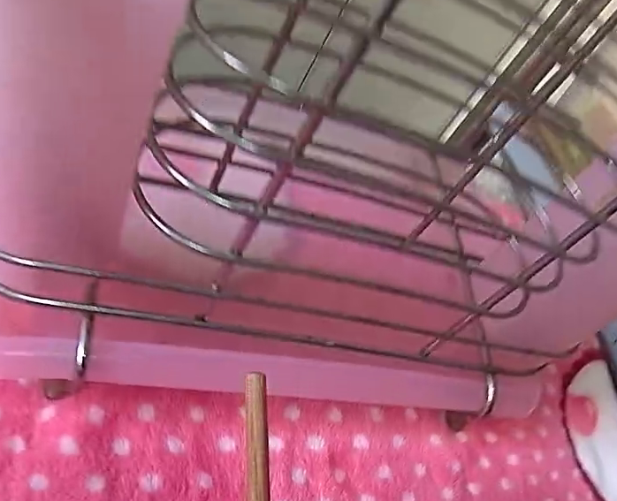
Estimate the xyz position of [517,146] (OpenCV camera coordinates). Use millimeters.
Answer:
(219, -120, 545)

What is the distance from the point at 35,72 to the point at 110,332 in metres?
0.097

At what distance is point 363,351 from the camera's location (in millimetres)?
209

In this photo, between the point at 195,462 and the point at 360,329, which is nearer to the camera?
the point at 195,462

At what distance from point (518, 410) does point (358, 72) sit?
95.0cm

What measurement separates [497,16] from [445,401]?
3.343ft

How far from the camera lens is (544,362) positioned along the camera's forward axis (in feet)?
0.805

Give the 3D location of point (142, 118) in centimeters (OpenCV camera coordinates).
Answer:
(-4.0, -3.5, 13.1)

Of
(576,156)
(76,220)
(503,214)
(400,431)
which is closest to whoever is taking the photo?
(76,220)

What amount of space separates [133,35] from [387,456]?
7.88 inches

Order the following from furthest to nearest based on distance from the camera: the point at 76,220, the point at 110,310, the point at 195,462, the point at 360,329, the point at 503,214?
1. the point at 503,214
2. the point at 360,329
3. the point at 195,462
4. the point at 110,310
5. the point at 76,220

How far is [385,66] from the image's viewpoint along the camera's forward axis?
1086 millimetres

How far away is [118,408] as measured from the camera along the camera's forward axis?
19.2 cm

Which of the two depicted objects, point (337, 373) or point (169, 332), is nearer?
point (169, 332)

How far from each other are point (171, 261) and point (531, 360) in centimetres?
16.8

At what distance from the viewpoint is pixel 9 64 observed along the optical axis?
0.331ft

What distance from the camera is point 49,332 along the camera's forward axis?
164 millimetres

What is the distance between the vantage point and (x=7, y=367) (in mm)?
157

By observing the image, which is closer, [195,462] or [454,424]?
[195,462]

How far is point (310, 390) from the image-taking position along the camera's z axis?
20.2 cm

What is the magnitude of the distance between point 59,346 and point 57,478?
0.049 metres

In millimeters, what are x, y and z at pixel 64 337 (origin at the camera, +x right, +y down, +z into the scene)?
(-80, 26, 165)

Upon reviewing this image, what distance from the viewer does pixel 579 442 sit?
299 millimetres
